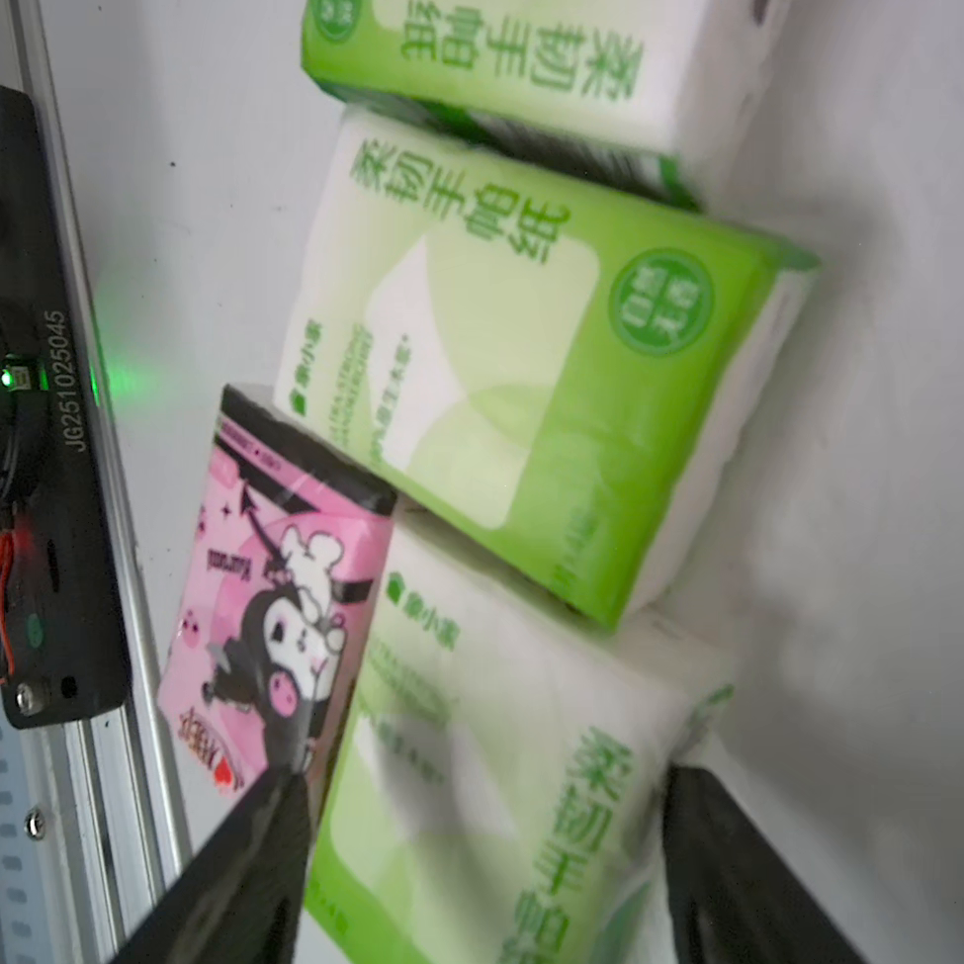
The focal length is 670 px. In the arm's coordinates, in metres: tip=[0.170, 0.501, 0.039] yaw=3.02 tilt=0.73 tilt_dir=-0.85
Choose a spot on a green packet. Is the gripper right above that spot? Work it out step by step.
Green packet: at (474, 709)
Spot straight below the gripper: (480, 797)
Offset right in the picture ≈ 0.000 m
Offset up in the picture ≈ 0.012 m
Picture right, in the arm's axes = (cos(yaw), sin(yaw)) = (cos(3.02), sin(3.02)) = (-0.993, 0.121)
Picture up, in the arm's axes = (-sin(yaw), cos(yaw)) = (-0.121, -0.993)
Move = offset right * picture right + offset up * picture up = 0.000 * (-0.993, 0.121) + 0.012 * (-0.121, -0.993) = (-0.001, -0.012) m
Goal = tip + move = (0.170, 0.501) + (-0.001, -0.012) = (0.169, 0.489) m
Distance to move = sqrt((-0.001)^2 + (-0.012)^2) = 0.012 m
Lined up (within 0.02 m)? 0.012 < 0.02, so yes
